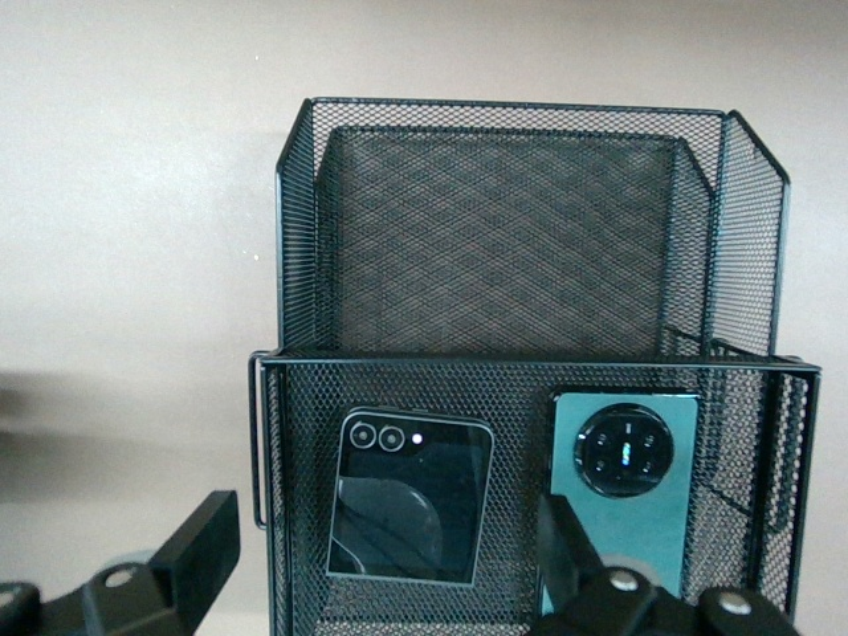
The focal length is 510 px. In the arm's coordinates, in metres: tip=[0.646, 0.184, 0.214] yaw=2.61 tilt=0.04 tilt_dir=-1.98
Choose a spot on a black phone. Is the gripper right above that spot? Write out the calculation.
Black phone: at (414, 467)
Where the gripper would land: (403, 435)
Offset right in the image ≈ 0.005 m
Offset up in the image ≈ -0.014 m
Image right, in the arm's axes = (cos(yaw), sin(yaw)) = (cos(2.61), sin(2.61)) = (-0.862, 0.507)
Image up, in the arm's axes = (-sin(yaw), cos(yaw)) = (-0.507, -0.862)
Move = offset right · image right + offset up · image up = 0.005 · (-0.862, 0.507) + (-0.014) · (-0.507, -0.862) = (0.003, 0.015) m
Target = tip + move = (0.646, 0.184) + (0.003, 0.015) = (0.649, 0.199) m
Distance to move = √(0.003² + 0.015²) = 0.015 m
Lined up (within 0.02 m)? 0.015 < 0.02, so yes
